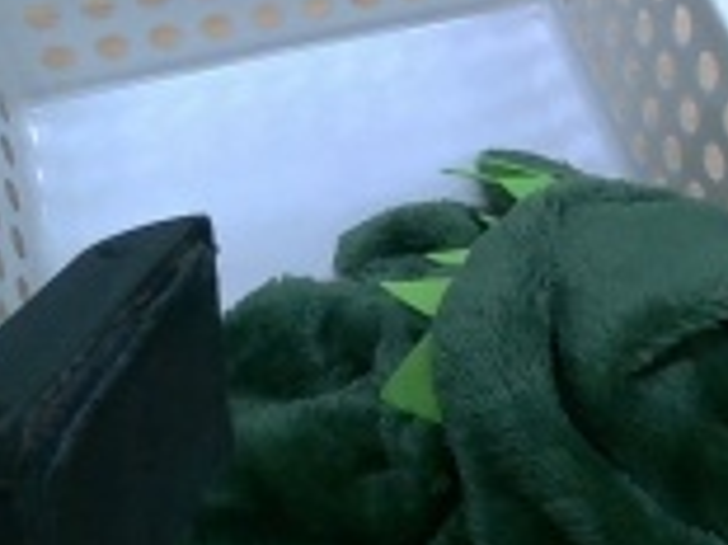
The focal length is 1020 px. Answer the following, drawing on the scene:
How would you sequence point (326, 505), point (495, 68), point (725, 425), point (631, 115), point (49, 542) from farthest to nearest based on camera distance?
point (495, 68)
point (631, 115)
point (326, 505)
point (725, 425)
point (49, 542)

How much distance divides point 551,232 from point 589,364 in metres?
0.03

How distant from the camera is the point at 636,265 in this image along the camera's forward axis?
0.520 ft

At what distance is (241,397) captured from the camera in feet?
0.65

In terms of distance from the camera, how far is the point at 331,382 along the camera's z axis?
0.20 metres

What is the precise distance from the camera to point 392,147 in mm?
280

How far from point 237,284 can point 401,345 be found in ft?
0.30

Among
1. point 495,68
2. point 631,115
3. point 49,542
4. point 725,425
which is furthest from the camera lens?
point 495,68

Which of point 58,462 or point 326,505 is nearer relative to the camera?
point 58,462

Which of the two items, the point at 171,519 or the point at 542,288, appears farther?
the point at 542,288

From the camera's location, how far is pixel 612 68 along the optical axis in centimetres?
26.6

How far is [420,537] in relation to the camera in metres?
0.17

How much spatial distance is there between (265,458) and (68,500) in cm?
11.2

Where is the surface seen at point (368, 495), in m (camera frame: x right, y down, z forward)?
(0.001, 0.037, 0.175)

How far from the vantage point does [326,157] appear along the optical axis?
0.28m

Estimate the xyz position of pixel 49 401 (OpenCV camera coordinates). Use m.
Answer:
(-0.020, 0.008, 0.071)

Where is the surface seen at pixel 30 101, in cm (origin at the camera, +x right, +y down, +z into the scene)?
(-8.9, -4.7, 28.6)

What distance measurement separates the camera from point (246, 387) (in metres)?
0.20

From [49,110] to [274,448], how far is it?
0.15 m

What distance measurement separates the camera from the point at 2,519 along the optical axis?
2.66 inches

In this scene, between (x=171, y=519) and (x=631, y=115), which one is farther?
(x=631, y=115)

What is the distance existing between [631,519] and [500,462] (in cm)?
2.1

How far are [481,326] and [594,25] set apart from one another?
144 mm
